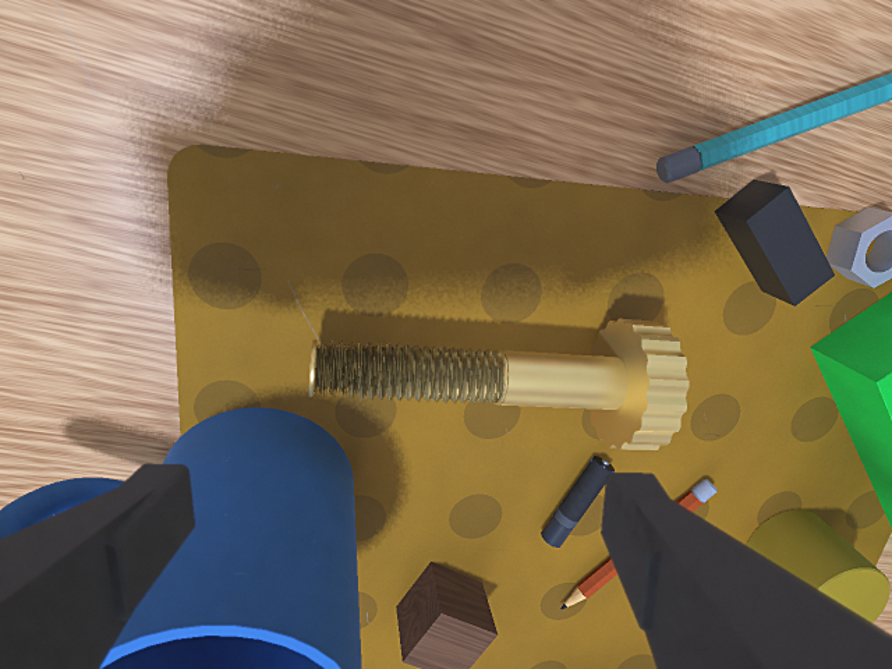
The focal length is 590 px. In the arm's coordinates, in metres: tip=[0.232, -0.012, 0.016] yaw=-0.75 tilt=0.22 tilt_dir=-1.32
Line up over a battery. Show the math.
Battery: pixel (577, 502)
Spot straight below the gripper: (369, 314)
Error right in the image ≈ 0.086 m
Error up in the image ≈ -0.087 m
Image right, in the arm's axes = (cos(yaw), sin(yaw)) = (cos(-0.75), sin(-0.75)) = (0.732, -0.682)
Image up, in the arm's axes = (-sin(yaw), cos(yaw)) = (0.682, 0.732)
Move = error right · image right + error up · image up = 0.086 · (0.732, -0.682) + (-0.087) · (0.682, 0.732) = (0.004, -0.122) m
New position = tip + move = (0.232, -0.012) + (0.004, -0.122) = (0.236, -0.134) m
Distance to move = √(0.004² + (-0.122)²) = 0.122 m
Lined up already (within 0.02 m)? 0.122 ≥ 0.02, so no
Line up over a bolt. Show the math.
Bolt: pixel (612, 383)
Spot straight below the gripper: (369, 314)
Error right in the image ≈ 0.082 m
Error up in the image ≈ -0.018 m
Image right, in the arm's axes = (cos(yaw), sin(yaw)) = (cos(-0.75), sin(-0.75)) = (0.732, -0.682)
Image up, in the arm's axes = (-sin(yaw), cos(yaw)) = (0.682, 0.732)
Move = error right · image right + error up · image up = 0.082 · (0.732, -0.682) + (-0.018) · (0.682, 0.732) = (0.048, -0.069) m
New position = tip + move = (0.232, -0.012) + (0.048, -0.069) = (0.280, -0.081) m
Distance to move = √(0.048² + (-0.069)²) = 0.084 m
Lined up already (within 0.02 m)? 0.084 ≥ 0.02, so no
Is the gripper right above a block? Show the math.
Block: pixel (775, 241)
Spot straight below the gripper: (369, 314)
Error right in the image ≈ 0.146 m
Error up in the image ≈ 0.028 m
Image right, in the arm's axes = (cos(yaw), sin(yaw)) = (cos(-0.75), sin(-0.75)) = (0.732, -0.682)
Image up, in the arm's axes = (-sin(yaw), cos(yaw)) = (0.682, 0.732)
Move = error right · image right + error up · image up = 0.146 · (0.732, -0.682) + 0.028 · (0.682, 0.732) = (0.126, -0.079) m
New position = tip + move = (0.232, -0.012) + (0.126, -0.079) = (0.358, -0.091) m
Distance to move = √(0.126² + (-0.079)²) = 0.149 m
Lined up (within 0.02 m)? 0.149 ≥ 0.02, so no
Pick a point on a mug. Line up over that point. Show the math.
Mug: pixel (243, 551)
Spot straight below the gripper: (369, 314)
Error right in the image ≈ -0.038 m
Error up in the image ≈ -0.035 m
Image right, in the arm's axes = (cos(yaw), sin(yaw)) = (cos(-0.75), sin(-0.75)) = (0.732, -0.682)
Image up, in the arm's axes = (-sin(yaw), cos(yaw)) = (0.682, 0.732)
Move = error right · image right + error up · image up = -0.038 · (0.732, -0.682) + (-0.035) · (0.682, 0.732) = (-0.052, 0.000) m
New position = tip + move = (0.232, -0.012) + (-0.052, 0.000) = (0.180, -0.012) m
Distance to move = √((-0.052)² + 0.000²) = 0.052 m
Lined up already (within 0.02 m)? 0.052 ≥ 0.02, so no
